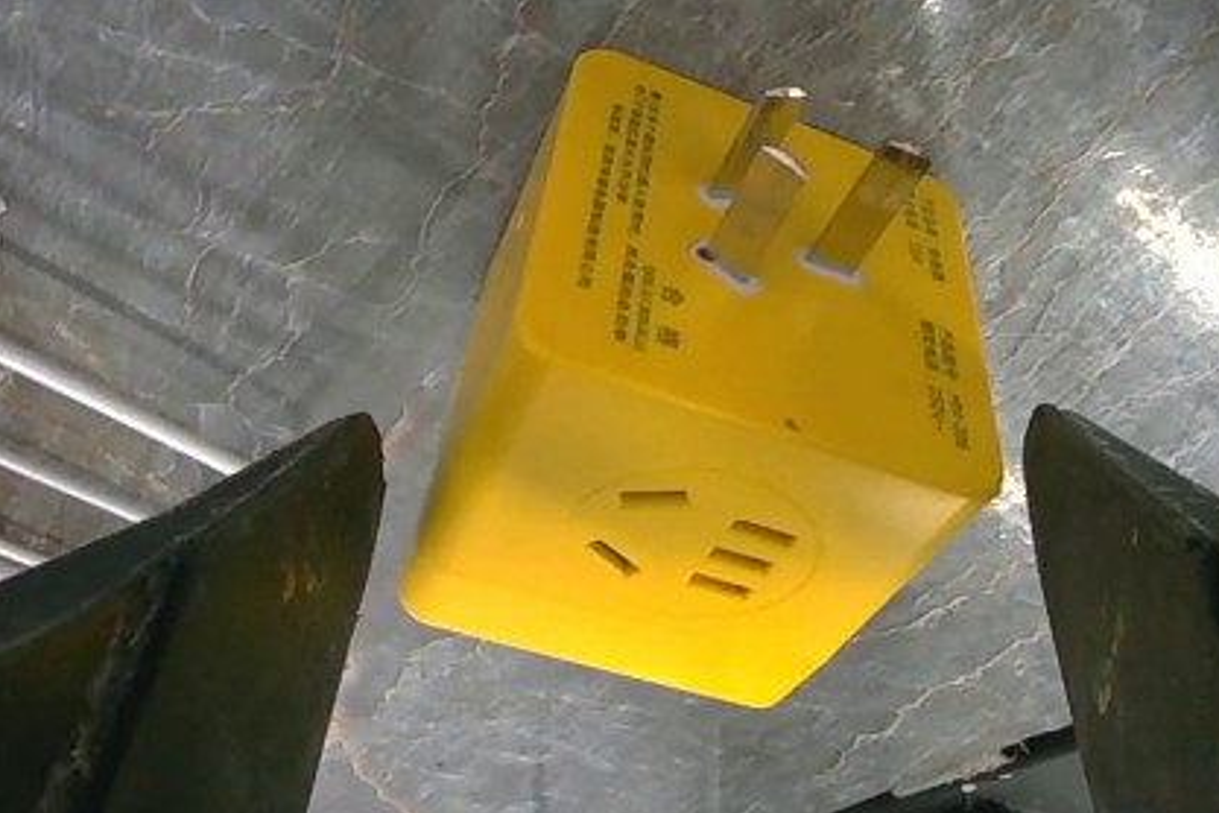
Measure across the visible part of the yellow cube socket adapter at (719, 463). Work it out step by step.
Physical size ≈ 8.0 cm
Edges: (661, 683), (809, 129)
Size in the image = √((809 − 661)² + (683 − 129)²) = 573 px
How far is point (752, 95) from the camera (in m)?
0.164
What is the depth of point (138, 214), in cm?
18.4
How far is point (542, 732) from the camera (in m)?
0.302
